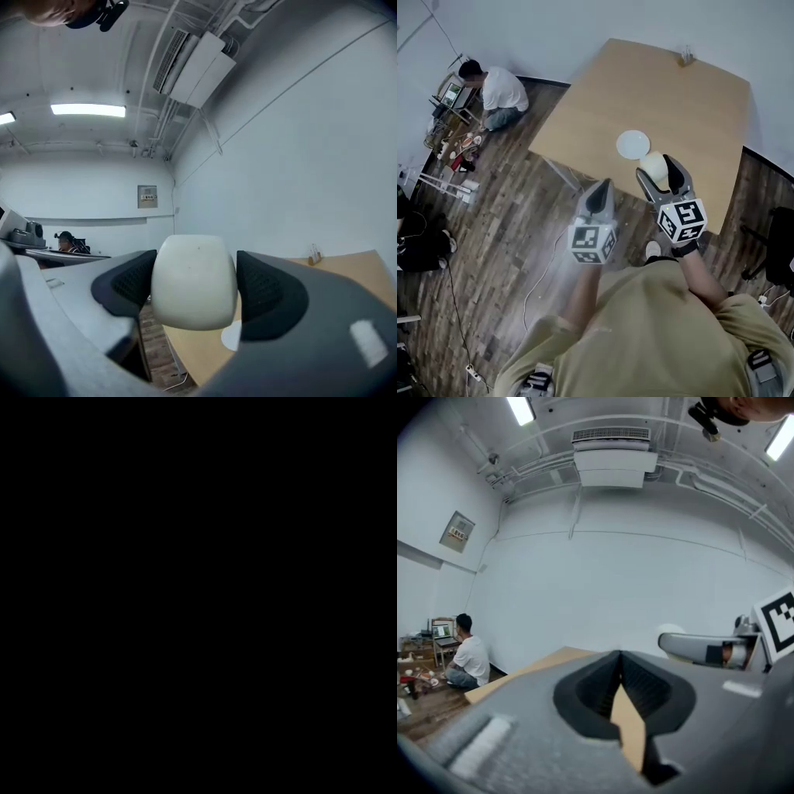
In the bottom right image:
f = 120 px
Q: Which one is closer to the lens, the point at <536, 527> or the table at <530, 667>, in this image? Tell me briefly.
A: The table at <530, 667> is the nearer one.
Q: Estimate the camera's range to the point at <694, 591>. Give it in inches. Roughly is fine. Tell me briefly.
A: Somewhere near 38 in.
Q: How far from the camera would you say the point at <612, 624> is in inches? Roughly is fine. Tell me briefly.
A: 43 in, roughly.
Q: How far is the point at <639, 558> from where the picture was taken in inches? Roughly is fine. Tell me briefly.
A: The point at <639, 558> sits about 45 in away.
Q: Estimate depth: the point at <572, 641>. Give it in inches. Roughly is fine. Tell me briefly.
A: 45 in.
Q: distance camera the point at <520, 572>
Give it in inches. Roughly is fine. Tell me briefly.
A: Maybe 55 in.
